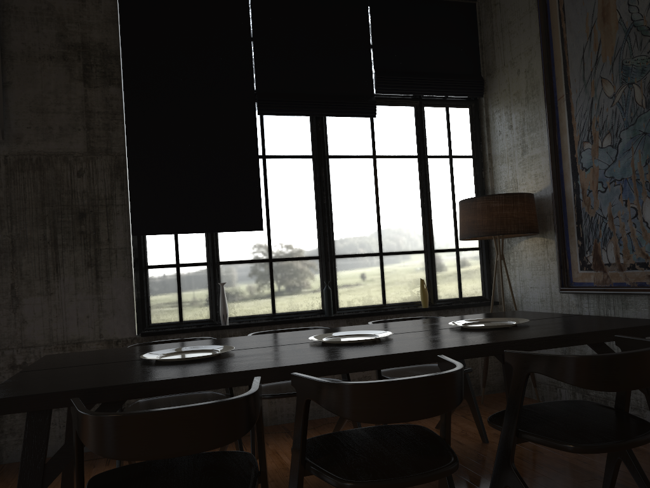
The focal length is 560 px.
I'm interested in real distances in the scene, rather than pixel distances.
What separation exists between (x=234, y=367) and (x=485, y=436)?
2629mm

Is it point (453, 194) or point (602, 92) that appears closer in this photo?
point (602, 92)

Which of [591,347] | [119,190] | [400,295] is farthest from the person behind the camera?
[400,295]

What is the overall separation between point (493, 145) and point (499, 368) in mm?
2460

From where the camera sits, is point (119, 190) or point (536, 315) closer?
point (536, 315)

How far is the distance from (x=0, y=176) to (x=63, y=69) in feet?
3.62

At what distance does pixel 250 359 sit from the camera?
2.90 m

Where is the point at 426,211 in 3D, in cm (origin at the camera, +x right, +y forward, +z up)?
(110, 609, 55)

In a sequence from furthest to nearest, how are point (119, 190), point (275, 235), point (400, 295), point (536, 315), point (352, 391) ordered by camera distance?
point (400, 295) > point (275, 235) > point (119, 190) > point (536, 315) > point (352, 391)

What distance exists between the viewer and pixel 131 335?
509 centimetres

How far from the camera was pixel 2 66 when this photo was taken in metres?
4.88

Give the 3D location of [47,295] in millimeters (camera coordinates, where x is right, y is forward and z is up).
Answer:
(-2416, 4907, -287)

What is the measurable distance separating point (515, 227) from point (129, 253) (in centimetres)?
353

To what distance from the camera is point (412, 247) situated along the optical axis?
6.06 m

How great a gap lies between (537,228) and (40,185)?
4527 mm

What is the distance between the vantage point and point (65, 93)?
16.5ft

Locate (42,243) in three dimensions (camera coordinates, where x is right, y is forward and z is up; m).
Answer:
(-2.47, 4.91, 0.16)

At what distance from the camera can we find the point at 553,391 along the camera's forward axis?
550 cm

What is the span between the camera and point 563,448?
2.55 meters

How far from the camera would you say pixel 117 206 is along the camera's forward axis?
510 cm

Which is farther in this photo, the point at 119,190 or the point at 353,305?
the point at 353,305

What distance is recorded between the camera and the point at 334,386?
221 cm

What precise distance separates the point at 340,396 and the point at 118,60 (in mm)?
4269
